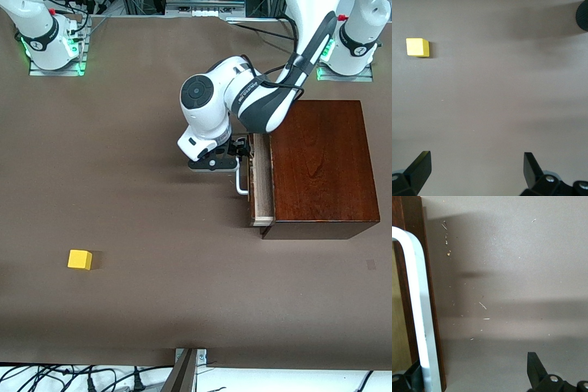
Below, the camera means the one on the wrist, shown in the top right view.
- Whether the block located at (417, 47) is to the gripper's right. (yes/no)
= No.
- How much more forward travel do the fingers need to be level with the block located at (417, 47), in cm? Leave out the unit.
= 32.6
